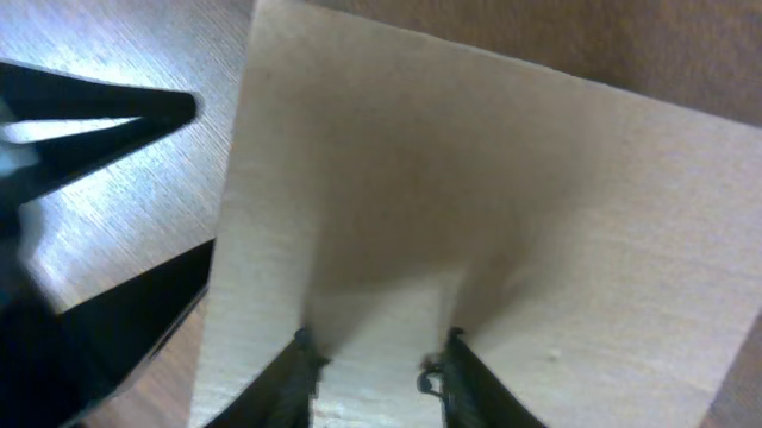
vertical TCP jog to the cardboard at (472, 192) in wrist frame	4 centimeters up
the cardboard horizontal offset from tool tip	2 centimeters right
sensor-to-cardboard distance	9 centimeters
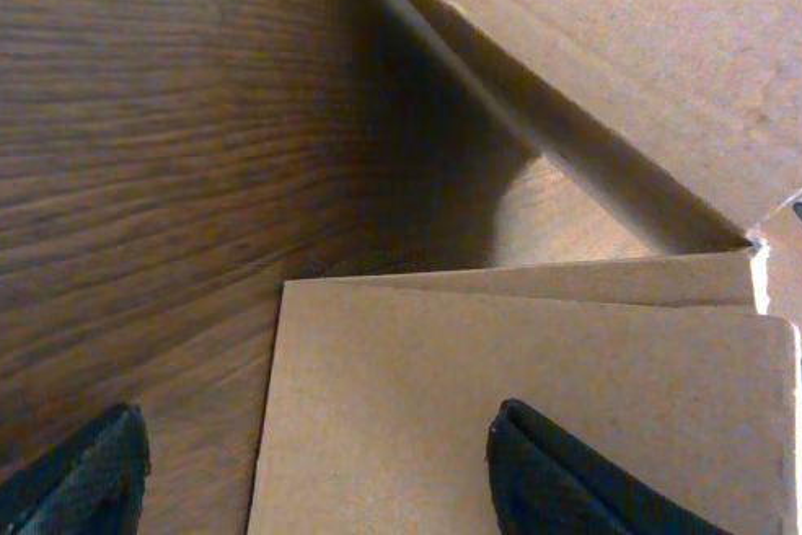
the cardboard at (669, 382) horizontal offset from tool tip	6 centimeters right
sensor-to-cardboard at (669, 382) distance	9 centimeters
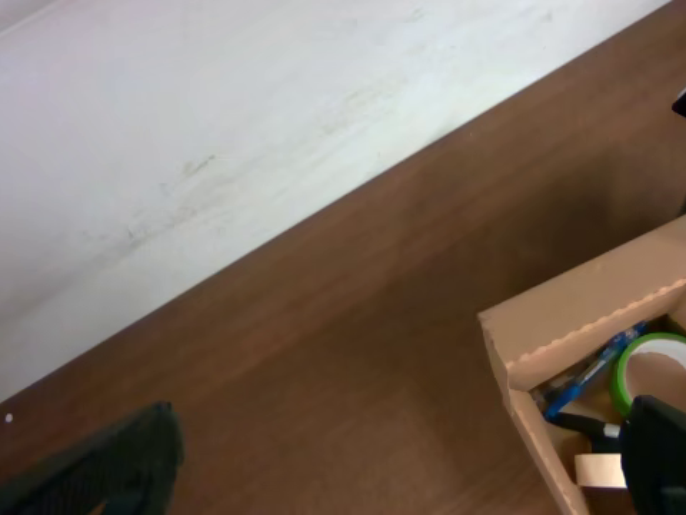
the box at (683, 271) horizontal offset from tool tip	20 centimeters right
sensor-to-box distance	33 centimeters
